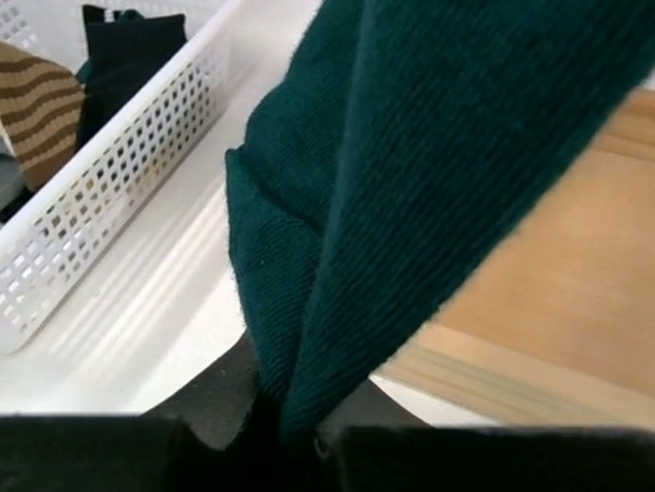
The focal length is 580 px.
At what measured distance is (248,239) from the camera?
10.1 centimetres

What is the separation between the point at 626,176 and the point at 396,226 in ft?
1.284

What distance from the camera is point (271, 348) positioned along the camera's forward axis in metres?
0.093

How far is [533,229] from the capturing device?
38.2 centimetres

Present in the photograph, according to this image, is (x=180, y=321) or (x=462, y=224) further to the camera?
(x=180, y=321)

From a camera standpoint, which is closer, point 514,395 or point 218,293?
point 514,395

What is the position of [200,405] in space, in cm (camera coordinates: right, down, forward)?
(-1.8, 2.3, 8.2)

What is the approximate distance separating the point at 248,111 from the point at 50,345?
0.251m

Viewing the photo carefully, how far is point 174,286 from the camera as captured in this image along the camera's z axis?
1.273ft

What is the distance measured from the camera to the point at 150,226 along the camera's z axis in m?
0.427

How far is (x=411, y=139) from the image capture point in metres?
0.062

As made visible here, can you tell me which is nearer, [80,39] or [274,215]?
[274,215]

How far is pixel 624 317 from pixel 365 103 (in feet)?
1.058

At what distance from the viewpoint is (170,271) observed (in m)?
0.397

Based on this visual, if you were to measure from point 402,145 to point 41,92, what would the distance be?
47.9 cm

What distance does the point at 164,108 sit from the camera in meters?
0.392

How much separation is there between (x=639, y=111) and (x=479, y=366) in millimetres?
225

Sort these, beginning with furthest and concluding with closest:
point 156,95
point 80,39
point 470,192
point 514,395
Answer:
point 80,39 > point 156,95 > point 514,395 > point 470,192

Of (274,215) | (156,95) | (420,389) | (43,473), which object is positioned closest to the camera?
(43,473)

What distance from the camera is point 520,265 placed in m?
0.365

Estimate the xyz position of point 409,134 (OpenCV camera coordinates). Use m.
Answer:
(0.009, -0.012, 0.062)

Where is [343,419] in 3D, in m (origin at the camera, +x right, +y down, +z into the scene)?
(0.002, 0.023, 0.077)

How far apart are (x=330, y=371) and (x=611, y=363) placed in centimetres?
29.2
